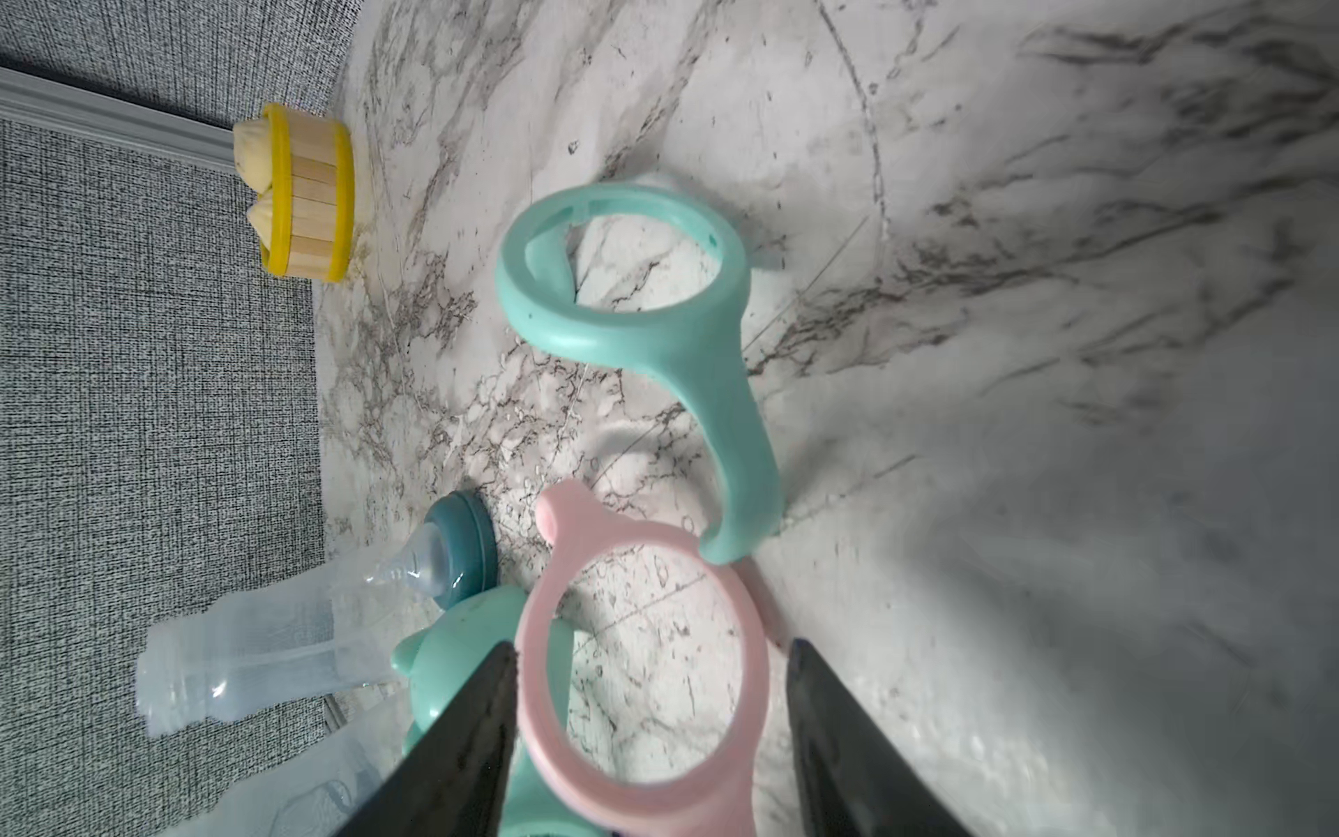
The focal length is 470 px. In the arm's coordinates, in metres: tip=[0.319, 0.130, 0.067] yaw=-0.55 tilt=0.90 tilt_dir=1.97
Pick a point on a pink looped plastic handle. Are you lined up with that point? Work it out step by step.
Pink looped plastic handle: pixel (750, 667)
Going straight down, the gripper lands at: (791, 600)
Offset right in the image ≈ -0.005 m
Offset up in the image ≈ -0.016 m
Image right, in the arm's axes = (cos(yaw), sin(yaw)) = (cos(-0.55), sin(-0.55)) = (0.853, -0.523)
Image up, in the arm's axes = (-sin(yaw), cos(yaw)) = (0.523, 0.853)
Move = offset right × image right + offset up × image up = -0.005 × (0.853, -0.523) + (-0.016) × (0.523, 0.853) = (-0.013, -0.011) m
Target = tip + move = (0.319, 0.130) + (-0.013, -0.011) = (0.306, 0.119) m
Length of the move = √((-0.013)² + (-0.011)²) = 0.017 m
Lined up (within 0.02 m)? 0.017 < 0.02, so yes
